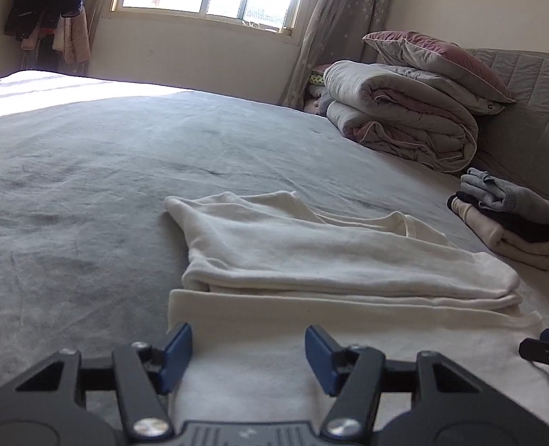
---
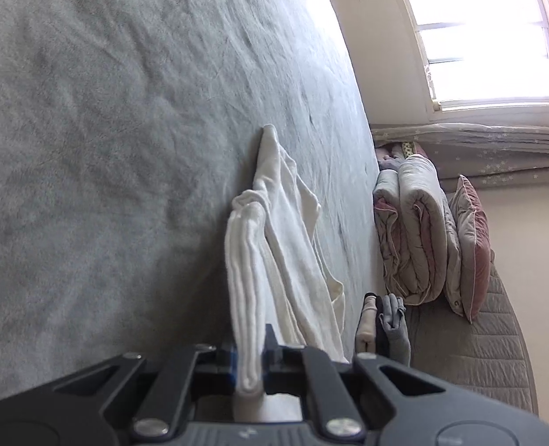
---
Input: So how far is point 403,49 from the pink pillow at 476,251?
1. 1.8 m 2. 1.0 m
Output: 1. 1.8 m
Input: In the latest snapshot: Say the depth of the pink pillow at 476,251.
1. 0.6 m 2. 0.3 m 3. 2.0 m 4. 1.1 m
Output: 4. 1.1 m
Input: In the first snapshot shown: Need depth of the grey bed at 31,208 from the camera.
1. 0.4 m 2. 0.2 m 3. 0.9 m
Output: 2. 0.2 m
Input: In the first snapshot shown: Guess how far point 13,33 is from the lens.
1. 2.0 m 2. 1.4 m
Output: 2. 1.4 m
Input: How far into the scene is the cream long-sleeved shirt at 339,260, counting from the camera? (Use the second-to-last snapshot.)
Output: 0.3 m
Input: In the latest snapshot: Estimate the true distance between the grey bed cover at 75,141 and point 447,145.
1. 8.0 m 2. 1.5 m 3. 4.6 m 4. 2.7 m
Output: 4. 2.7 m
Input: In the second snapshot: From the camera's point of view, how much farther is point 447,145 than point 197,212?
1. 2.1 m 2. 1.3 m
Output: 1. 2.1 m
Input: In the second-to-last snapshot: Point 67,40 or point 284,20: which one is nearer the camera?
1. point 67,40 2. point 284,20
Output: 1. point 67,40
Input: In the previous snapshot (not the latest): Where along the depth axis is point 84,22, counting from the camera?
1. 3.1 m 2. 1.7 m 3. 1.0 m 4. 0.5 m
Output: 2. 1.7 m
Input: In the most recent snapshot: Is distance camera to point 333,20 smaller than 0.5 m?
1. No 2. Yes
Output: 1. No
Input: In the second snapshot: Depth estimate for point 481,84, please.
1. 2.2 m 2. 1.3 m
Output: 1. 2.2 m
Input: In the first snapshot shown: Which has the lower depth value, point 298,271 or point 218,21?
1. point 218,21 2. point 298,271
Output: 2. point 298,271
